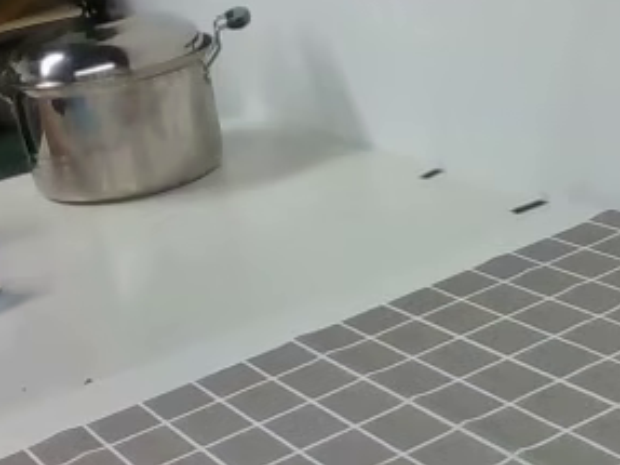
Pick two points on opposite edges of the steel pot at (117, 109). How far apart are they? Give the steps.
True size ≈ 19.8 cm
Edges: (108, 21), (151, 193)
Apparent size = √((151 - 108)² + (193 - 21)²) = 177 px
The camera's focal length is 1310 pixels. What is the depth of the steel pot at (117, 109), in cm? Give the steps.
Depth = focal length · true size / apparent size = 1310 · 19.8 / 177 = 146.5 cm
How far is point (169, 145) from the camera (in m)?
1.378
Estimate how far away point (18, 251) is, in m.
1.219
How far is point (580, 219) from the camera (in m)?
1.078
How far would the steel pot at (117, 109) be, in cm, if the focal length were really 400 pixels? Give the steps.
Depth = focal length · true size / apparent size = 400 · 19.8 / 177 = 44.7 cm
